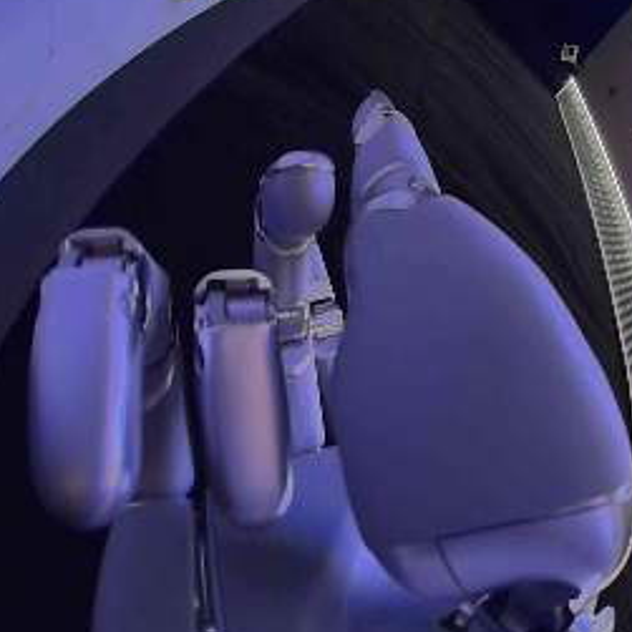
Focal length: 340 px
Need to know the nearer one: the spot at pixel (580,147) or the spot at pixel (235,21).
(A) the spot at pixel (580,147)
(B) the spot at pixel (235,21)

B

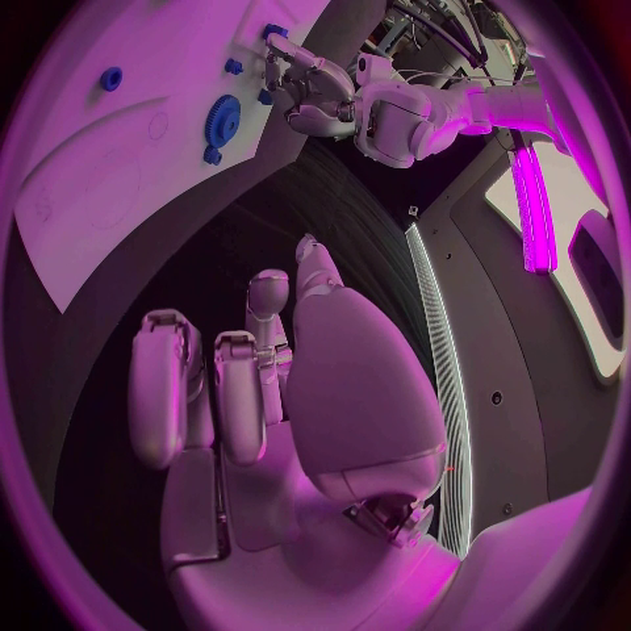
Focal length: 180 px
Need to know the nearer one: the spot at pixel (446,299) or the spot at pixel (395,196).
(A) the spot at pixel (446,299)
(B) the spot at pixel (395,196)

A

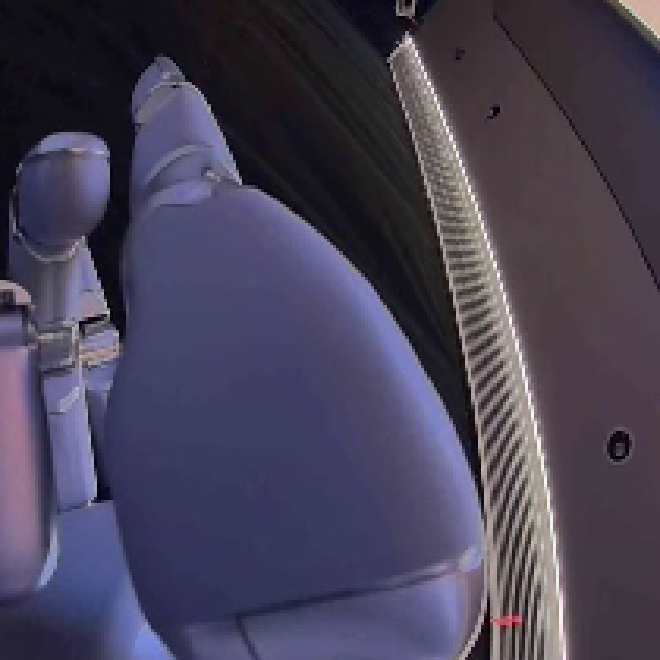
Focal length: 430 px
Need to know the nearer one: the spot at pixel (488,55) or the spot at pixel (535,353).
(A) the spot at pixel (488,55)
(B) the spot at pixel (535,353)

B

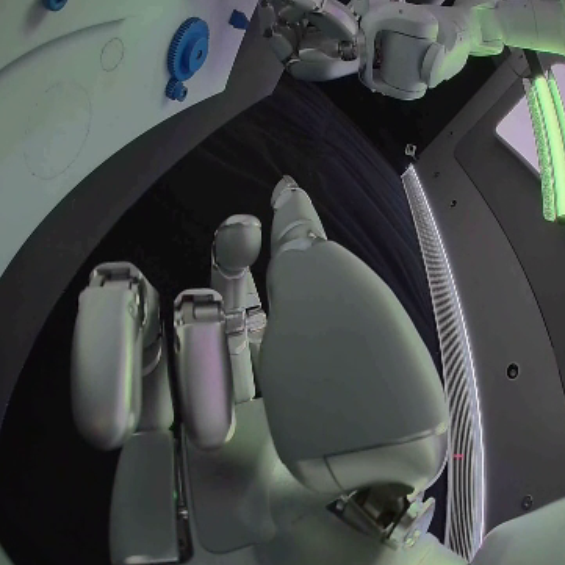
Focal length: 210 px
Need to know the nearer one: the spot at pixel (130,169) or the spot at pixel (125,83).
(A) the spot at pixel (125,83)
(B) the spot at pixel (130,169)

A

